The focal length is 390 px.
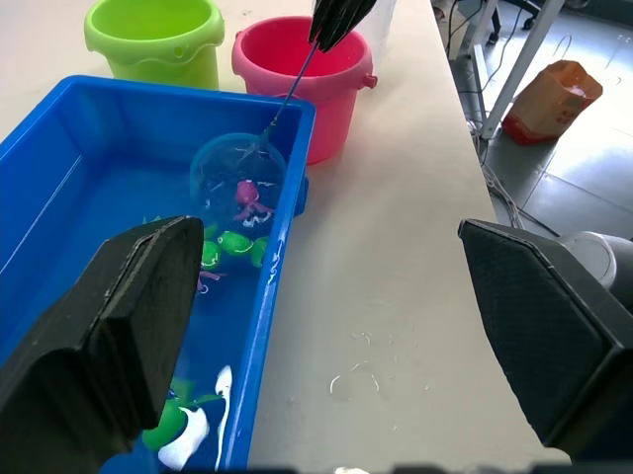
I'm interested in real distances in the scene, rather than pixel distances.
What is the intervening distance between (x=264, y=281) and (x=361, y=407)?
87mm

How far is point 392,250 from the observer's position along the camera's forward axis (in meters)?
0.27

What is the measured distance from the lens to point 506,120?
1.42 m

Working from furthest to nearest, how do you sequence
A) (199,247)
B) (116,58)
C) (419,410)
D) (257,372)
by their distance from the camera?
(116,58) > (419,410) > (257,372) > (199,247)

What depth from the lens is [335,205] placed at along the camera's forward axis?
293mm

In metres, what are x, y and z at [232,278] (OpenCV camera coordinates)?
(-0.049, 0.025, 0.233)

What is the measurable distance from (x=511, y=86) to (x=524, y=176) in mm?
298

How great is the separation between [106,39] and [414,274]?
271mm

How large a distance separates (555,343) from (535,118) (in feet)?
4.96

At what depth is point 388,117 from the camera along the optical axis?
37.5cm

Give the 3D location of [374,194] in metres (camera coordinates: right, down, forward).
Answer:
(0.046, -0.034, 0.306)

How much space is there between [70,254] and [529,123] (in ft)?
4.87

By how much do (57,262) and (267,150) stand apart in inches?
5.87

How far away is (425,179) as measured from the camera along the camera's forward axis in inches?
12.69

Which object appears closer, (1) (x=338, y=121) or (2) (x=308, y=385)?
(2) (x=308, y=385)

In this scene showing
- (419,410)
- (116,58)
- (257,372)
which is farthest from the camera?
(116,58)

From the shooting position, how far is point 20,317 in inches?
8.43

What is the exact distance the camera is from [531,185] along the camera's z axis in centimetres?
128.3

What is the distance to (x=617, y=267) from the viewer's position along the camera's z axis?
0.42 meters

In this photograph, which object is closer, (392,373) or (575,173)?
(392,373)

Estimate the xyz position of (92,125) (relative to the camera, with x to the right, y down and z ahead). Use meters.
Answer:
(-0.161, -0.081, 0.278)

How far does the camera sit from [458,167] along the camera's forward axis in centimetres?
33.5

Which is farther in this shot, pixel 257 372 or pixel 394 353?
pixel 394 353
